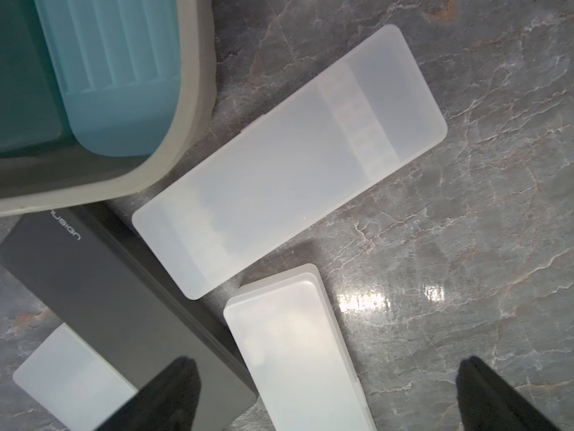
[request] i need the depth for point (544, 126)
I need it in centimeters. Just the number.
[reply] 16.4
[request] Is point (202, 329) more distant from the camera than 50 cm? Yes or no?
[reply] no
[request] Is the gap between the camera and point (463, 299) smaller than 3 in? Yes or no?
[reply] no
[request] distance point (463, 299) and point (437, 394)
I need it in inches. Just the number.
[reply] 3.1
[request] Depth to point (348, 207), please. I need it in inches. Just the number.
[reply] 7.7
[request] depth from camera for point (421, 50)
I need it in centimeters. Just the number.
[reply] 16.8
